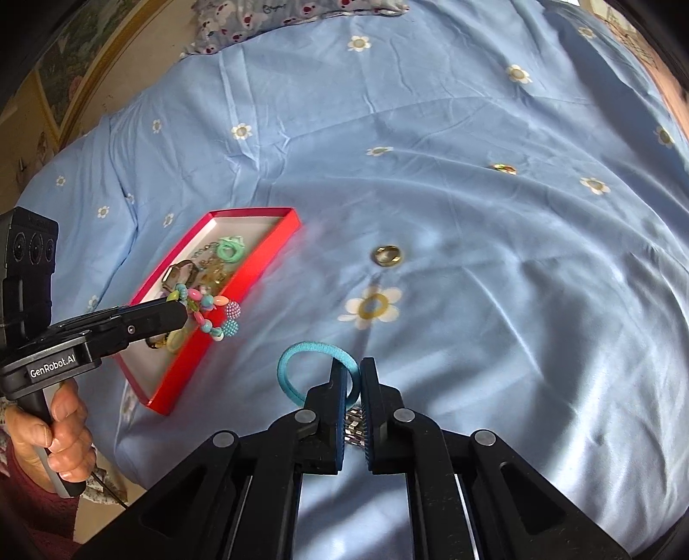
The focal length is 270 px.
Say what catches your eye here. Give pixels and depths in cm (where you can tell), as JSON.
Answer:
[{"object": "pillow", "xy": [301, 13]}, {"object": "blue hair tie", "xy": [301, 357]}, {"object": "sheet", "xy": [459, 301], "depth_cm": 18.1}, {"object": "bracelet", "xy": [211, 312]}]

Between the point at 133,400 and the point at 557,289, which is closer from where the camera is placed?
the point at 557,289

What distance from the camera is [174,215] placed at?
1.909 ft

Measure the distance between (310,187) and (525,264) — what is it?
30.8cm

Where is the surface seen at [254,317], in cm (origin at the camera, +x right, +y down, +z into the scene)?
(-9.1, 2.1, 24.3)

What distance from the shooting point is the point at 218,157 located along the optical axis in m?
0.512

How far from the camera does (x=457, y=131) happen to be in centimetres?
35.2

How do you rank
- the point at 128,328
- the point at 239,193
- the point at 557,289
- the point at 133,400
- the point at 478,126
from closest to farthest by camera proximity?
the point at 128,328, the point at 557,289, the point at 133,400, the point at 478,126, the point at 239,193

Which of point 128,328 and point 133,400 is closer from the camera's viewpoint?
point 128,328

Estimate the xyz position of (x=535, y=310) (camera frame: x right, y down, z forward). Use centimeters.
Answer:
(13.0, 1.1, 15.3)

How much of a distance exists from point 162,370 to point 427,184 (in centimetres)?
37.1

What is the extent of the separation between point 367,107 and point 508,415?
52.9 cm

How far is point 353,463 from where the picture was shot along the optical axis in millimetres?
129

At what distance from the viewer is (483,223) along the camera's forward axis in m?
0.216

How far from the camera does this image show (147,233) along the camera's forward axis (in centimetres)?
62.4

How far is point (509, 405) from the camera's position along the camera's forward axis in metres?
0.118

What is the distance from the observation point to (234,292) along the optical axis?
0.260 metres

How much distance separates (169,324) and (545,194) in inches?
13.48
